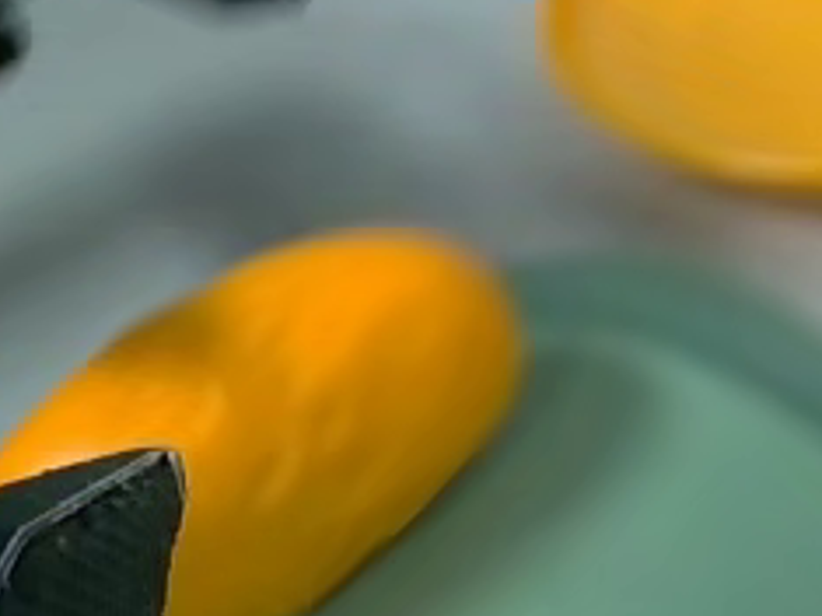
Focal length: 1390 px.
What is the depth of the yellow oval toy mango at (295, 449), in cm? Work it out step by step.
Physical size ≈ 5.6 cm
Endpoints: (159, 313), (386, 541)
Apparent size = √((386 − 159)² + (541 − 313)²) = 322 px
Distance = focal length × physical size ÷ apparent size = 1390 × 5.6 ÷ 322 = 24.2 cm
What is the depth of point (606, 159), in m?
0.33
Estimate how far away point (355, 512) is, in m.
0.24
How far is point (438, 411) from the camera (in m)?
0.24
